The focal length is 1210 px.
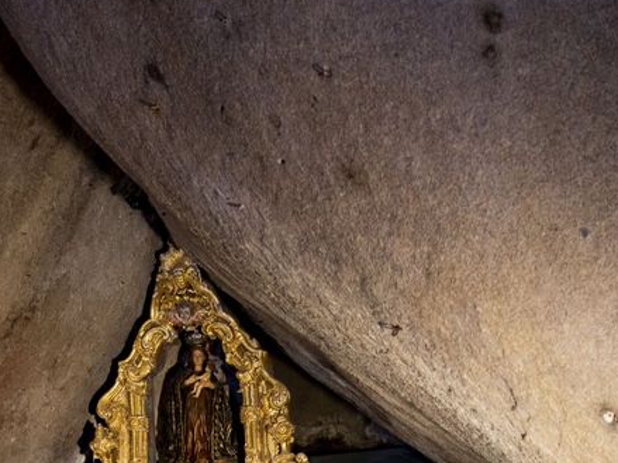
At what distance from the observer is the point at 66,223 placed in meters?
5.32

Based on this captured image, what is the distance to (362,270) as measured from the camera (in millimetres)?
3636

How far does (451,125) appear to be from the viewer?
317 centimetres

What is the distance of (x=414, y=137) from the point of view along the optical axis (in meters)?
3.25

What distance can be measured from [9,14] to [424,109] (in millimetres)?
1655

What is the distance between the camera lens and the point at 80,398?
5837 mm

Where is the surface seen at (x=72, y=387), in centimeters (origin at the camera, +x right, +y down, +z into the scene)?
(-112, 74, 573)

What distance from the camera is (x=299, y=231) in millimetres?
3797

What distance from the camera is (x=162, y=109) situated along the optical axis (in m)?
3.87

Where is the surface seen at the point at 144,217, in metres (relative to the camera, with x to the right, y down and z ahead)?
(-0.79, -0.07, 5.84)

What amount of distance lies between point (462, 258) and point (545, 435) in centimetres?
56

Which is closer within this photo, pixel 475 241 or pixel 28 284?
pixel 475 241

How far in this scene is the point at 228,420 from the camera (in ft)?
18.7

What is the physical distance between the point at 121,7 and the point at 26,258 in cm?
173

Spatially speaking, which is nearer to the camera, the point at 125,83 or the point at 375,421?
the point at 125,83

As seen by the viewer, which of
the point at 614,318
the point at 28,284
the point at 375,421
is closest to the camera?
the point at 614,318

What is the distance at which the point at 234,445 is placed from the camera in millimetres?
5694

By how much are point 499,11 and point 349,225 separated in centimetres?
86

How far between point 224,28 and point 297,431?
3.68 m

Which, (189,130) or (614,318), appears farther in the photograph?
(189,130)

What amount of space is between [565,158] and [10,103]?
2.51 metres

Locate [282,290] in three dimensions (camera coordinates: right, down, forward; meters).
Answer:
(-0.09, 0.21, 4.20)

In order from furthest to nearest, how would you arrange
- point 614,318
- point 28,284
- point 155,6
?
point 28,284 → point 155,6 → point 614,318
